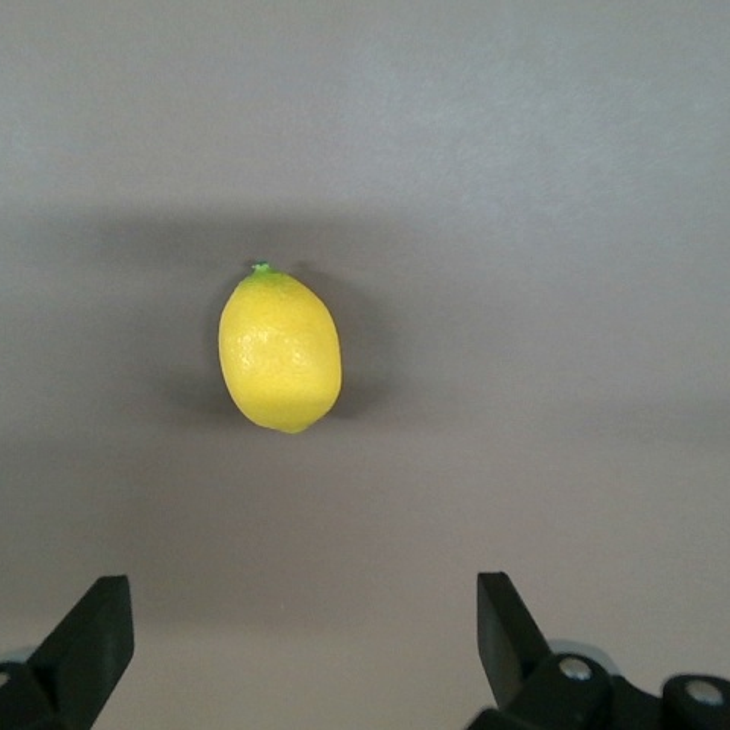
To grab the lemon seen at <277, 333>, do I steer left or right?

Left

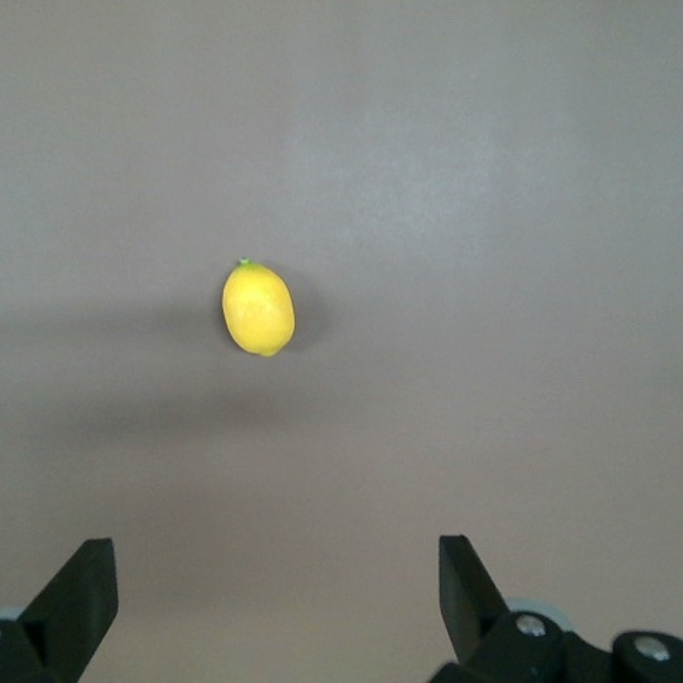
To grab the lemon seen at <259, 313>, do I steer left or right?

Left

